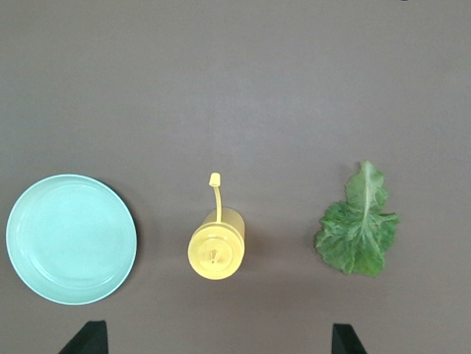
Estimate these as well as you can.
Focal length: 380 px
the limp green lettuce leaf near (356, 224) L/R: right
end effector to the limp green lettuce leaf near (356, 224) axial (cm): 39.8
